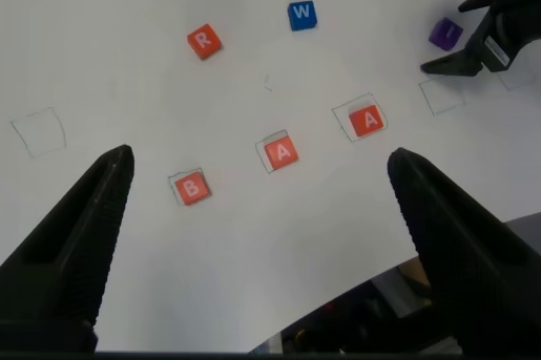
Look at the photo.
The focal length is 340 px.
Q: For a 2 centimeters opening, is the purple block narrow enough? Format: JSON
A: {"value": false}
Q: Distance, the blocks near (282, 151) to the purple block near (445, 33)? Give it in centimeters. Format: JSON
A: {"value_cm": 27}
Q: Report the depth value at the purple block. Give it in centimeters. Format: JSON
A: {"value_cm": 43}
